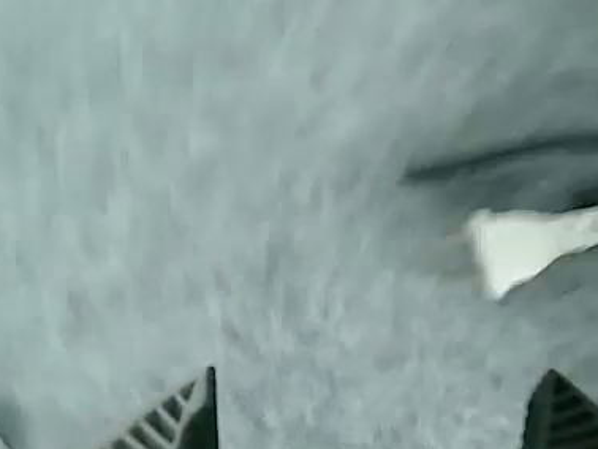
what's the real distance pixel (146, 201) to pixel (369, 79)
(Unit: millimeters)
About 84 mm.
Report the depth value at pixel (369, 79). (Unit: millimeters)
Somewhere near 233 mm.
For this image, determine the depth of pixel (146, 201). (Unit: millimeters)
It's roughly 243 mm from the lens.
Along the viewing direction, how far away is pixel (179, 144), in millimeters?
Roughly 244 mm from the viewpoint.
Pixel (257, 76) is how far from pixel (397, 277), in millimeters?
83 mm
